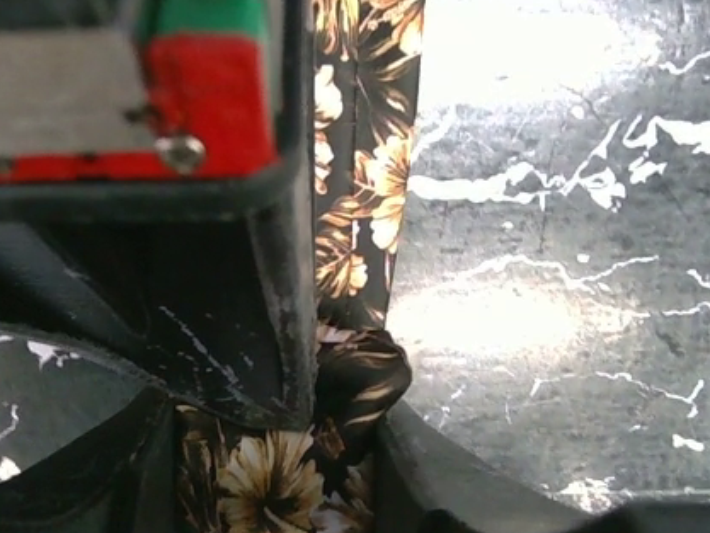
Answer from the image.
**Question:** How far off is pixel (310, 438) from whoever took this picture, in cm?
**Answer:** It's 11 centimetres away.

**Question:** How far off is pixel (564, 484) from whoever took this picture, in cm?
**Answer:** It's 17 centimetres away.

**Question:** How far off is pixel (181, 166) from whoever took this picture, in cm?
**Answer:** It's 3 centimetres away.

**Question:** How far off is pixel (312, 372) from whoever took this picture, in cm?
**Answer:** It's 10 centimetres away.

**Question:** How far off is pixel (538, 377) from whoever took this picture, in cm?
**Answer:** It's 16 centimetres away.

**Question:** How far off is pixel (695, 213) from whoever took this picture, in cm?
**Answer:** It's 15 centimetres away.

